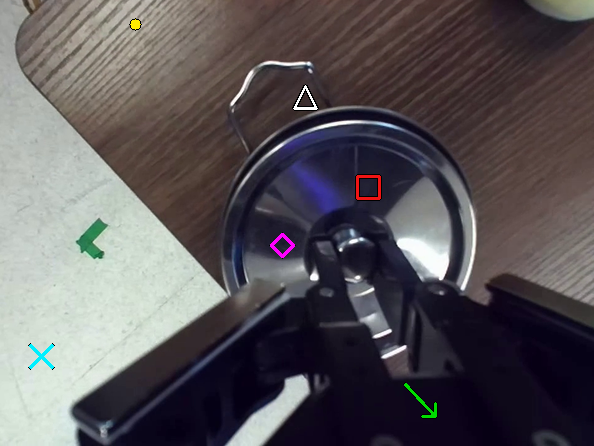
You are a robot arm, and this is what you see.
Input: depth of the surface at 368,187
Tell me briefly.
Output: Maybe 7.1 inches.
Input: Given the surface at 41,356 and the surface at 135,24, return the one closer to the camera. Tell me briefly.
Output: The surface at 135,24 is the nearer one.
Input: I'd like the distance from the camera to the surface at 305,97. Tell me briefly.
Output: 7.5 inches, roughly.
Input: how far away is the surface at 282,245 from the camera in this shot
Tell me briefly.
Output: Estimated at 7.4 inches.
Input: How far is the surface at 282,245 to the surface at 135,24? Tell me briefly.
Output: My estimate is 4.1 inches.
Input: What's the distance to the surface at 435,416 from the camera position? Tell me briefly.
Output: Looks like 3.4 inches.
